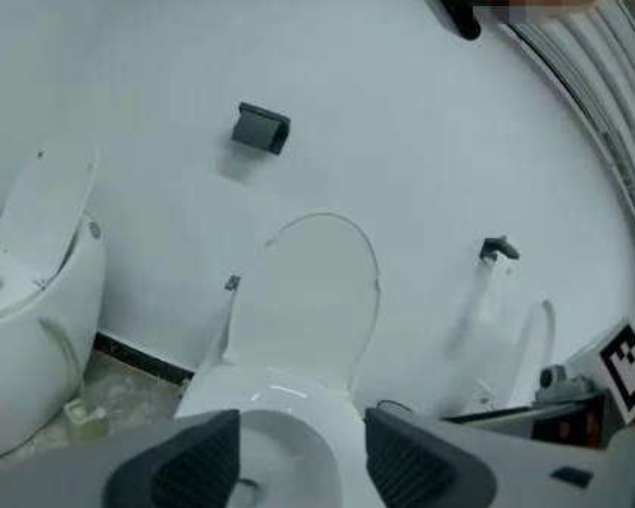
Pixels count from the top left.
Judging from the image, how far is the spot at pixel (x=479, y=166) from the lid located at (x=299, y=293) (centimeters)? Roughly 101.5 centimeters
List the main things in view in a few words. Two toilets, dark wall fixtures, gripper jaws, black-and-white marker, white wall
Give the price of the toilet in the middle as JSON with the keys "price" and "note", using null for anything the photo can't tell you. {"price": null, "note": "The price can't be told from the photo."}
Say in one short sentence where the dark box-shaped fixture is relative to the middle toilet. It is mounted on the wall above the toilet.
